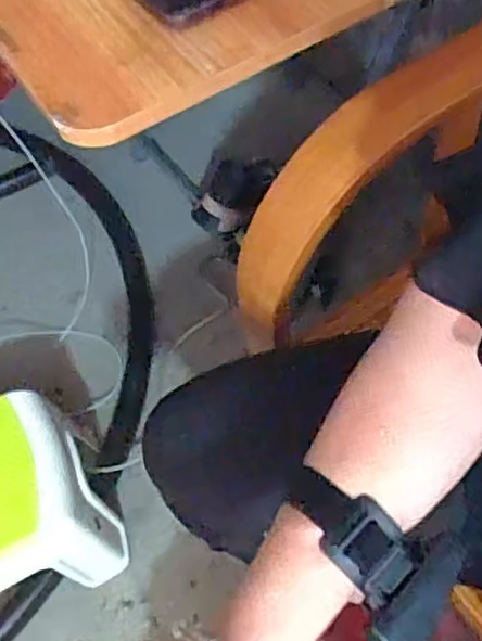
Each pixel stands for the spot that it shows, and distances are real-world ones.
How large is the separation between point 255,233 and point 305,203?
6.5cm

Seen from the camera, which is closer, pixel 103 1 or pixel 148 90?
pixel 148 90

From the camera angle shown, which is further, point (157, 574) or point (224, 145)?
point (224, 145)

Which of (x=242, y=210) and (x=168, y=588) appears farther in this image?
(x=242, y=210)

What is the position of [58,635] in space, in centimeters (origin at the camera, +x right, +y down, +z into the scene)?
(-22.9, 39.6, 92.7)

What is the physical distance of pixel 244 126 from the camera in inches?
41.89

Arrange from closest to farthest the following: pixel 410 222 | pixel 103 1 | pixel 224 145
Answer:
pixel 103 1 < pixel 410 222 < pixel 224 145

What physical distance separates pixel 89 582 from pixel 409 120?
69.6 cm

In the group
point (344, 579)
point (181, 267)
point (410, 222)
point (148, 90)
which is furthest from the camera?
point (181, 267)

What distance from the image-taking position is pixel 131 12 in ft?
1.657

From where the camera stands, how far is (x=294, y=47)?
48.4cm

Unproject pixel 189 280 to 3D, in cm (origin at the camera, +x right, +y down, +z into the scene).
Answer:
(-9.3, -7.5, 126.9)

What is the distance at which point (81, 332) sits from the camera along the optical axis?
1158 millimetres

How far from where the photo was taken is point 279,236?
0.612 meters

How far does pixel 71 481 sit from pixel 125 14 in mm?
544

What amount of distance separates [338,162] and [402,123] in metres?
0.063

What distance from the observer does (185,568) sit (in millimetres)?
933

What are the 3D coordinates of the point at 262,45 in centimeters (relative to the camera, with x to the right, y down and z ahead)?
(1.5, -19.3, 47.2)

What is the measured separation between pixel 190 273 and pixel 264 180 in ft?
0.853

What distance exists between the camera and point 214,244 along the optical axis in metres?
1.232

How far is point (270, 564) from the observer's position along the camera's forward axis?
35.5cm

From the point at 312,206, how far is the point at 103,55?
0.209 meters

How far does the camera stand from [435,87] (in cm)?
58.1
